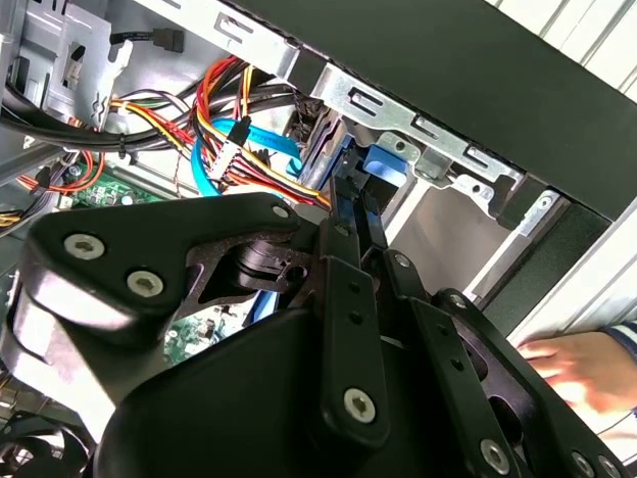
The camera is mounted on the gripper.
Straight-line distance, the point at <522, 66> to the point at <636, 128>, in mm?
47 millimetres
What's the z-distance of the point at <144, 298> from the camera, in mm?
67 millimetres
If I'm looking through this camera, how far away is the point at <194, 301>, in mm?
102 millimetres
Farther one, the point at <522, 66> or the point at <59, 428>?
the point at <59, 428>
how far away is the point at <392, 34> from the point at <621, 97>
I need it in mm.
78 millimetres
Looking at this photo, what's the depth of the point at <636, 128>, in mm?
133 millimetres
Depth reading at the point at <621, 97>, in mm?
128 millimetres
